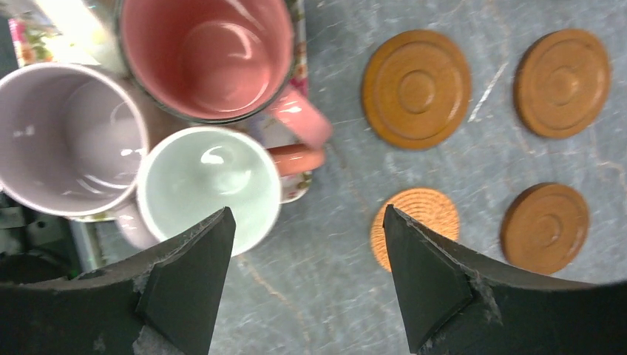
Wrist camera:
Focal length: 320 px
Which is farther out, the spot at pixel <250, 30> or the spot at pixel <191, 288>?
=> The spot at pixel <250, 30>.
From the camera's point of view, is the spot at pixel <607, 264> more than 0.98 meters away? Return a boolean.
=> false
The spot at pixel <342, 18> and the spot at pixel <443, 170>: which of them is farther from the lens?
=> The spot at pixel <443, 170> is the farther one.
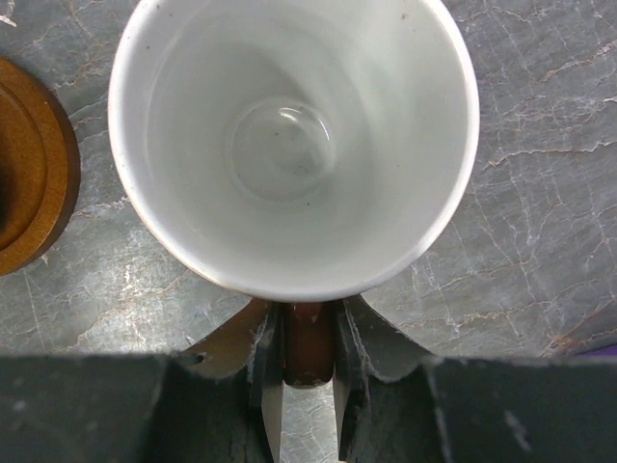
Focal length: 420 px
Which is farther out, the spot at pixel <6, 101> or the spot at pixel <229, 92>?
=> The spot at pixel <6, 101>.
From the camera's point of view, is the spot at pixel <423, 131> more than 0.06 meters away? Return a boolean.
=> true
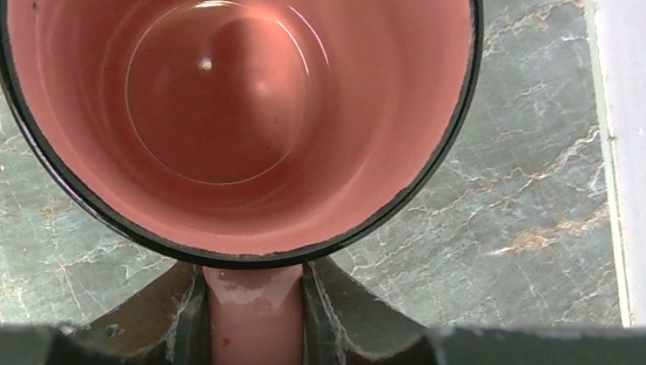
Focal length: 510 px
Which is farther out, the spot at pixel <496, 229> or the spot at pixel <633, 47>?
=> The spot at pixel <633, 47>.
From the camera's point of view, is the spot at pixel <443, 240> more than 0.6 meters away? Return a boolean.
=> false
